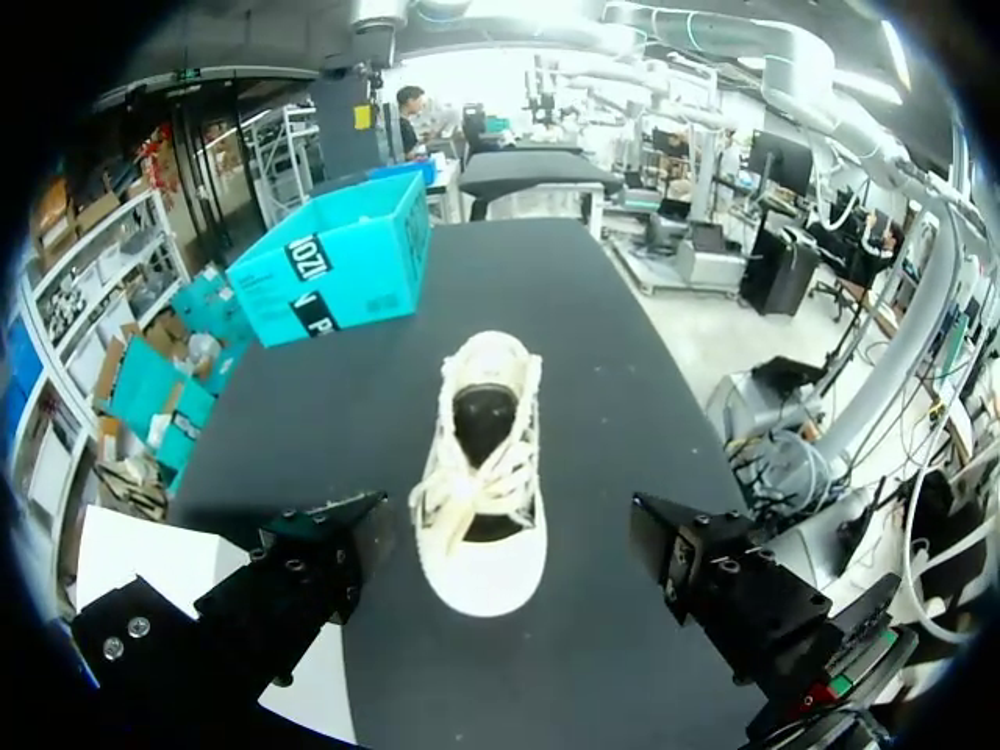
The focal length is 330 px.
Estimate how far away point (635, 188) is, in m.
2.74
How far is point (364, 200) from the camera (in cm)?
65.1
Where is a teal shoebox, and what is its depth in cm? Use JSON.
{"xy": [338, 266], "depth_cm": 38.7}
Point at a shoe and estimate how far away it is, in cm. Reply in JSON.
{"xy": [477, 511], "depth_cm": 17.8}
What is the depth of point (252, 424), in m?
0.34
